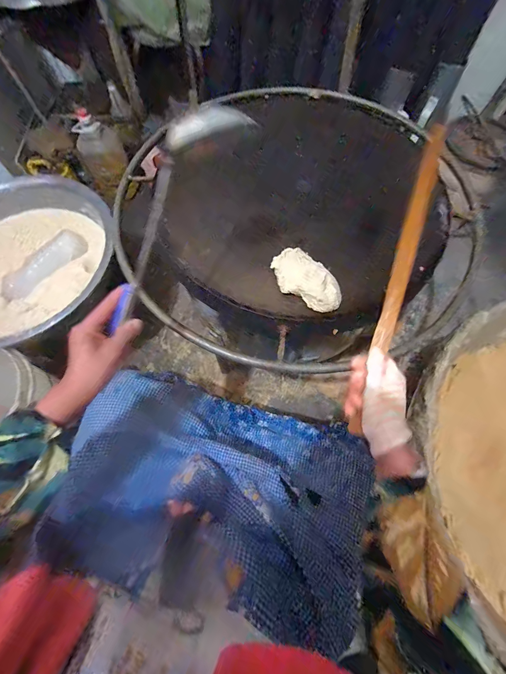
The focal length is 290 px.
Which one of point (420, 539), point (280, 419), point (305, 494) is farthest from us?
point (280, 419)

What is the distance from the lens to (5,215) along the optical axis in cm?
90.4

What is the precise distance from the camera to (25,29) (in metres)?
0.914

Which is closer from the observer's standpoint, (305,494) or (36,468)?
(36,468)

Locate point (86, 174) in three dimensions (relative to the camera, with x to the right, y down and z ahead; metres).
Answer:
(-0.691, -0.672, 1.212)

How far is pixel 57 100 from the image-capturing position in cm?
113.3

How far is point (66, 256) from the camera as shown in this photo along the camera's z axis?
850 mm

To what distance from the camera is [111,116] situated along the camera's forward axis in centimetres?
113.4

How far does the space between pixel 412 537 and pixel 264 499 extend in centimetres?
23.6

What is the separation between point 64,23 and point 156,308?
113.7 cm

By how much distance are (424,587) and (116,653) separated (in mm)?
277

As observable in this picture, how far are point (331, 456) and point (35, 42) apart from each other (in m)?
1.524

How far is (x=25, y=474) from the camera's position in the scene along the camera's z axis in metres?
0.314

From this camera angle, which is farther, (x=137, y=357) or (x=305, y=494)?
(x=137, y=357)

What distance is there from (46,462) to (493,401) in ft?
3.795

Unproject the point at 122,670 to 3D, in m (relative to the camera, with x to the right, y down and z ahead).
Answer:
(-0.081, 0.207, 0.182)

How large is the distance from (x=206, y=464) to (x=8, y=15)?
1.393 metres

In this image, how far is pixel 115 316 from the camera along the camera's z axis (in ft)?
1.230

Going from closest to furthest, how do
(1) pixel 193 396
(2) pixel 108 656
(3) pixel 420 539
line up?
(2) pixel 108 656
(3) pixel 420 539
(1) pixel 193 396

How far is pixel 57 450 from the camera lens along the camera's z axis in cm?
33.7

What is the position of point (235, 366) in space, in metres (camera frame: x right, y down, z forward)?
(-0.062, 0.103, 1.028)

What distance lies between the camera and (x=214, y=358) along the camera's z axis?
3.429 feet
